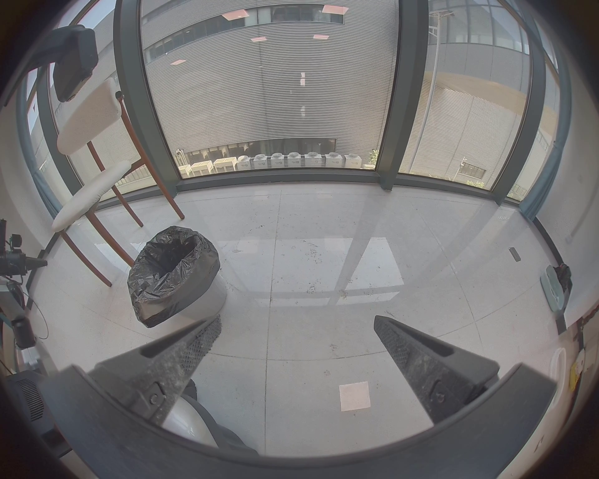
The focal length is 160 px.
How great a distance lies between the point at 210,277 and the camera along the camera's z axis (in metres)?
0.371

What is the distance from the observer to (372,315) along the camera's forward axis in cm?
44.2

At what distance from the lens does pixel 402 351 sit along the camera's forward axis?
62mm

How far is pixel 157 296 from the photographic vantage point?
0.276 metres

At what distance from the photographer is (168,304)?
0.291 m

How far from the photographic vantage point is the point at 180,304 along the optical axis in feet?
1.029
